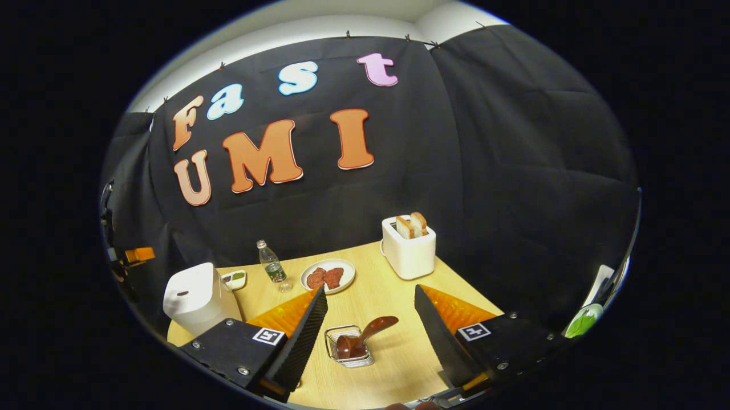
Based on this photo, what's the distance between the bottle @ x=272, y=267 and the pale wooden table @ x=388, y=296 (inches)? 14.3 in
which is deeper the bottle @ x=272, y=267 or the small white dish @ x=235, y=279 the small white dish
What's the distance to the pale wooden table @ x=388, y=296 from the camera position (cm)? 47.2 cm
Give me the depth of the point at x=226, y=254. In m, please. 0.725 m
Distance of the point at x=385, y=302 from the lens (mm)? 448 mm
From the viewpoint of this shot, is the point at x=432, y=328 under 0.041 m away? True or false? false
